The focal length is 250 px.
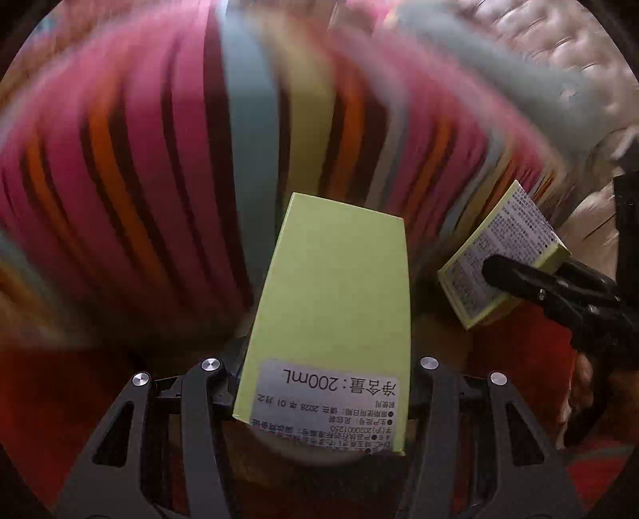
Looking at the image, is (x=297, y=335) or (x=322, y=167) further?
(x=322, y=167)

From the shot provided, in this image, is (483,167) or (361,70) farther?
(483,167)

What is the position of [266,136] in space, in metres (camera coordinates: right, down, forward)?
(-0.035, -0.081, 0.146)

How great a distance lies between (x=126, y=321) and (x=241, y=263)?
0.717 ft

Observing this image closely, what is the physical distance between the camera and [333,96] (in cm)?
13.9

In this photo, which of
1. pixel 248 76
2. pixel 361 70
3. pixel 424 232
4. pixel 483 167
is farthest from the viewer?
pixel 424 232

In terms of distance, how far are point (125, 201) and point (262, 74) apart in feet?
0.433

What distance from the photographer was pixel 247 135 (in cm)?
14.1

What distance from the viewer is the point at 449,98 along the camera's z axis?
17.7 cm

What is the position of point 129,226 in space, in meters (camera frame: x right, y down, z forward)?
(-0.154, -0.026, 0.154)

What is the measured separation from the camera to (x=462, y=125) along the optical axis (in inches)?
7.31

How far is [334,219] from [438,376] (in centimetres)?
6.9

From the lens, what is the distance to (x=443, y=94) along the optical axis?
175 mm

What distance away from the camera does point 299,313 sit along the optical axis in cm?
7.2

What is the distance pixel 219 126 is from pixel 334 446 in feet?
0.552

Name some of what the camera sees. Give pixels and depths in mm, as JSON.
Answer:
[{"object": "tall green carton", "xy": [332, 304], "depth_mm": 75}, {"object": "striped bedspread", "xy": [140, 160], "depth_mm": 120}]

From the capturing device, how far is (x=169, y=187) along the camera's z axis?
0.479 ft

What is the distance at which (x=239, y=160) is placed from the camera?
0.503 ft
